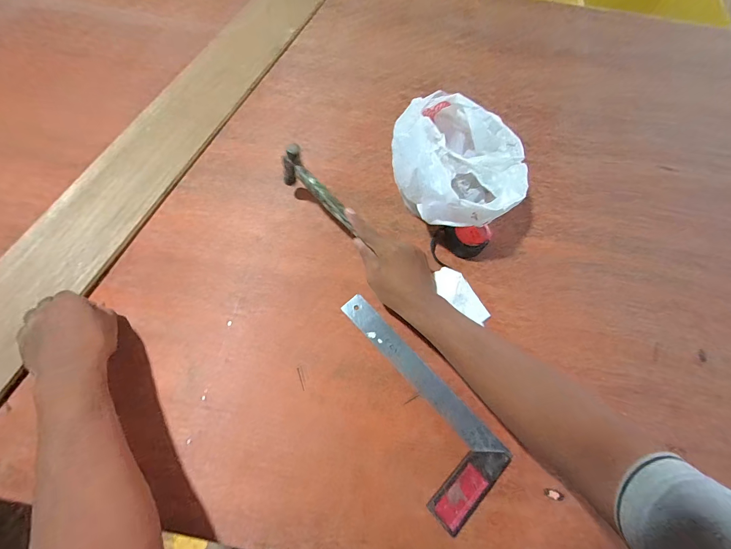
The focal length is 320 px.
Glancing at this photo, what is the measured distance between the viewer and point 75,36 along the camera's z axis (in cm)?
68.6

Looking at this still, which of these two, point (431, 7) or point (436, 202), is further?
point (431, 7)

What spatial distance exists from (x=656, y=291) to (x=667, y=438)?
0.23 m

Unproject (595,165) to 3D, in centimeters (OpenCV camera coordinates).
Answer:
(45.4, -21.5, 63.1)

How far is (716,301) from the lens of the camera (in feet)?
1.73

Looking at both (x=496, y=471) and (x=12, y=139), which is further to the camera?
(x=12, y=139)

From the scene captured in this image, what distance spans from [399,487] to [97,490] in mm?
323

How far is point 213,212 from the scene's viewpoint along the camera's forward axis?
53.5 cm

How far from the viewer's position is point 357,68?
700 mm

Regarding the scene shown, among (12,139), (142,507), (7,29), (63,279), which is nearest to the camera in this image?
(142,507)

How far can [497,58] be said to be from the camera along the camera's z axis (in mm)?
743

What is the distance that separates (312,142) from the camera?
0.61 metres

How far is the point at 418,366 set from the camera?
1.509 ft

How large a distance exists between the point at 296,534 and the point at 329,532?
0.04m

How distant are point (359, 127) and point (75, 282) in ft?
1.75

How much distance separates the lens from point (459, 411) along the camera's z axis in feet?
1.44

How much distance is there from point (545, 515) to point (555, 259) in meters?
0.37

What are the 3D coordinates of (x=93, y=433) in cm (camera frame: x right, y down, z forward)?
(-27.6, 16.1, 32.6)

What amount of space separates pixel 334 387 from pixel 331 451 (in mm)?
79

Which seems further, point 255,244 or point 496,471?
point 255,244

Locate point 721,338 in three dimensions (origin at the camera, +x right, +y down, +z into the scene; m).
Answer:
(0.561, 0.100, 0.505)

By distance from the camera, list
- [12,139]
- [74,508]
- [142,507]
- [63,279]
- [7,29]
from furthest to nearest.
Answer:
[7,29], [12,139], [63,279], [142,507], [74,508]

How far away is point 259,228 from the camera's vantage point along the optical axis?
53.0cm
